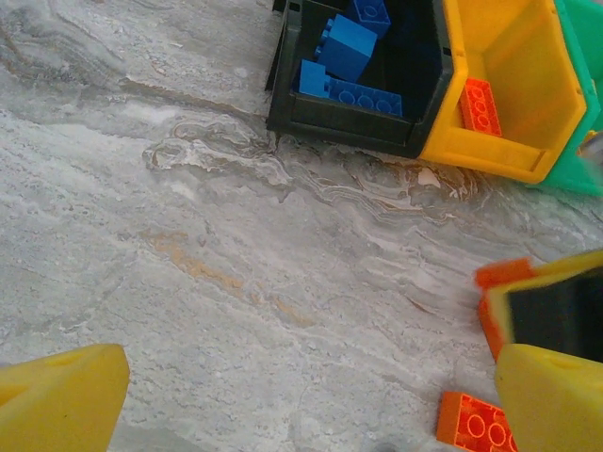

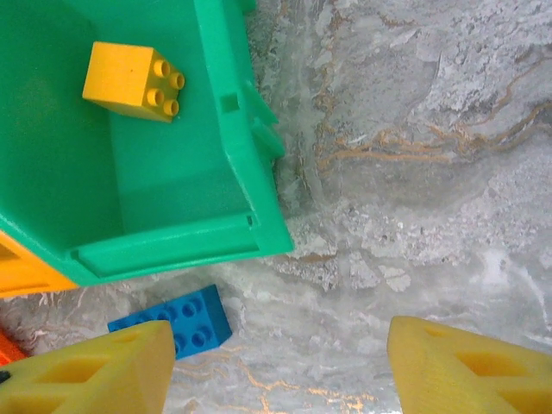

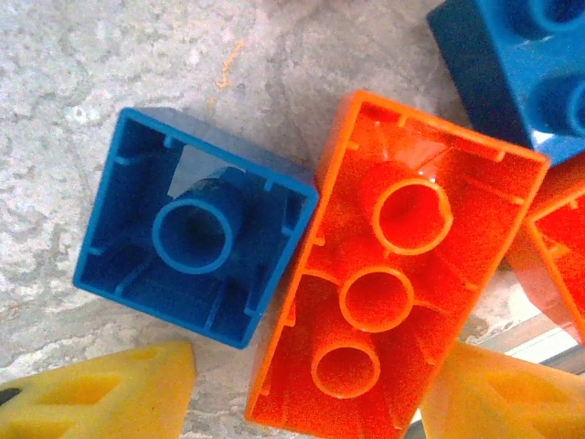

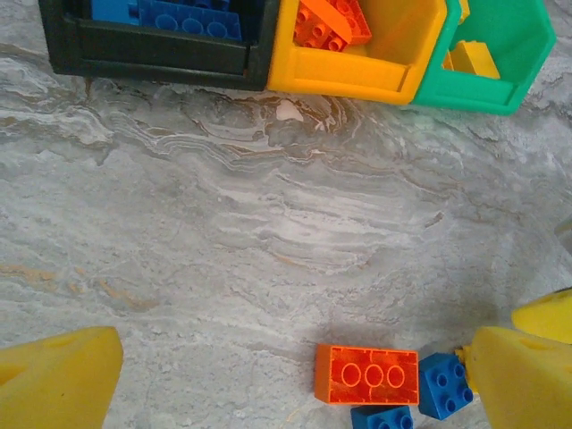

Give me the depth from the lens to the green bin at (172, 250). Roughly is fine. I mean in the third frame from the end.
approximately 17 centimetres

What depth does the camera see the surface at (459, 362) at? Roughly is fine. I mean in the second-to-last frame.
approximately 7 centimetres

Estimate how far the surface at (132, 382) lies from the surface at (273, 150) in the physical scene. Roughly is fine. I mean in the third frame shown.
approximately 5 centimetres

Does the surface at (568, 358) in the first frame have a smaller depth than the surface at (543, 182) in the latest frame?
yes

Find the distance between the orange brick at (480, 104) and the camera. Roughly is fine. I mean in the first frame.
approximately 35 centimetres

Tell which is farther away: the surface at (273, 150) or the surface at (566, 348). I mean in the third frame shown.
the surface at (566, 348)

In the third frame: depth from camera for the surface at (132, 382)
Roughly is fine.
approximately 7 centimetres

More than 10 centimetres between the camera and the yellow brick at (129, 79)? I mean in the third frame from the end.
yes

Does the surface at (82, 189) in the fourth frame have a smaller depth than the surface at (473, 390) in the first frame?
yes

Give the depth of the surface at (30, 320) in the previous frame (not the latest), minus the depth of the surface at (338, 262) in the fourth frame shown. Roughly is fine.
-16 centimetres

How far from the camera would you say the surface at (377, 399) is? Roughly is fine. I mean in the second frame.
approximately 17 centimetres

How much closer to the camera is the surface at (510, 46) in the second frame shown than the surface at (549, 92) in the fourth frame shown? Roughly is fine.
24 centimetres

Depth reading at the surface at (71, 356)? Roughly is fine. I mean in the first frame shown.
approximately 8 centimetres

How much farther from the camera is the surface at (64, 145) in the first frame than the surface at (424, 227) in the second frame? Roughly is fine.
7 centimetres

